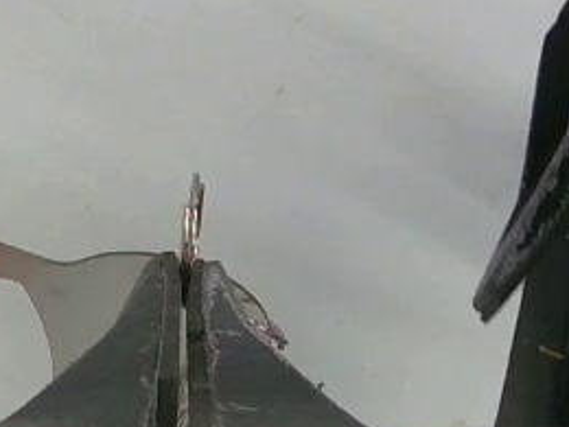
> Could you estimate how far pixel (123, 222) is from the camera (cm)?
40.5 cm
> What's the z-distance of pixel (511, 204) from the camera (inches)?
19.8 in
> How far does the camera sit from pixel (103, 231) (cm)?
39.9 cm
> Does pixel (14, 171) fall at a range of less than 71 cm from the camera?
Yep
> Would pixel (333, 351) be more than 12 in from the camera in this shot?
Yep
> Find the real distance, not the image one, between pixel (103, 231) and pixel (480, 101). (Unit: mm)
263 mm
